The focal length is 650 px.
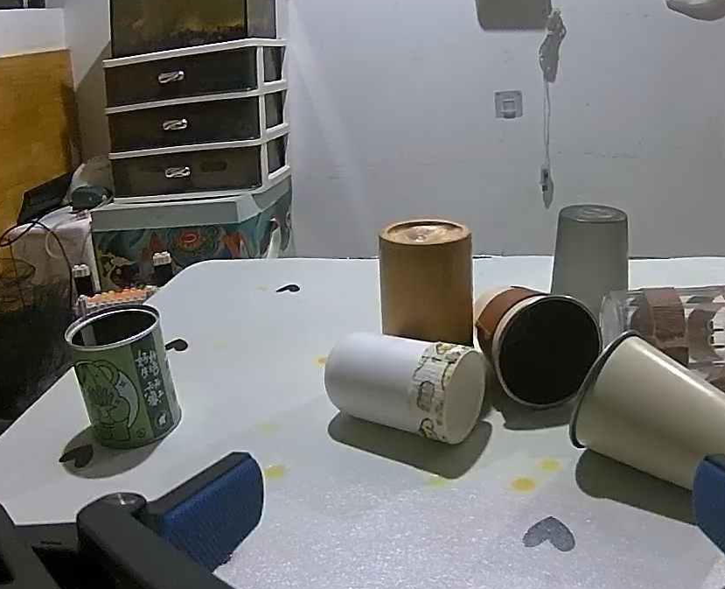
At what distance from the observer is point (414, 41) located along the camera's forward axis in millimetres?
1224

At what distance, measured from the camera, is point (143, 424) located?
0.44 metres

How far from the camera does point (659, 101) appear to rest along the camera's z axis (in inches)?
45.95

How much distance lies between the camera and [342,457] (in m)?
0.41

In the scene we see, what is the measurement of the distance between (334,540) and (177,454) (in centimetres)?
14.4

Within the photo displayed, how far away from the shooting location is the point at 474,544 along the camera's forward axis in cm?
32.6

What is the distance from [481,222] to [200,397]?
3.077 feet

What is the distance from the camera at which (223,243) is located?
1.12m

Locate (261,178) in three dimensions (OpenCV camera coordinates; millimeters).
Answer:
(-187, -209, 1177)

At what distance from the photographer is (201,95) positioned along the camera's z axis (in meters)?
1.12

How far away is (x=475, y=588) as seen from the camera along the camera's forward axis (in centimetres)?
29.7

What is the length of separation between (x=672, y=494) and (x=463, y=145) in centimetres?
103.2

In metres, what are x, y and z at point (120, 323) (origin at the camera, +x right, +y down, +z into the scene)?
(-0.184, 0.021, 0.470)

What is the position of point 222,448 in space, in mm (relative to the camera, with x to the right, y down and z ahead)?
(-98, 103, 432)

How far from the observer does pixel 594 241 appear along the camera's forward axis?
50.0cm

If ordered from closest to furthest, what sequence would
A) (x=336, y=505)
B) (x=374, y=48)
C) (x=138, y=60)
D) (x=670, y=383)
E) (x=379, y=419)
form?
(x=670, y=383) < (x=336, y=505) < (x=379, y=419) < (x=138, y=60) < (x=374, y=48)

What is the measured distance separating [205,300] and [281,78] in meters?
0.71

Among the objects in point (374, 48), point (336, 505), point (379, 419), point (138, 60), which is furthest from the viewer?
point (374, 48)

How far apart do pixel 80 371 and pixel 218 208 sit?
2.375 feet

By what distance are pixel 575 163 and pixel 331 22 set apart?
57.1 centimetres

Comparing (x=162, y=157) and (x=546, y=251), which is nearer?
(x=162, y=157)

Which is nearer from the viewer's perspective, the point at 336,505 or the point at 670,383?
the point at 670,383

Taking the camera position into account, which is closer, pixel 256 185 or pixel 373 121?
pixel 256 185
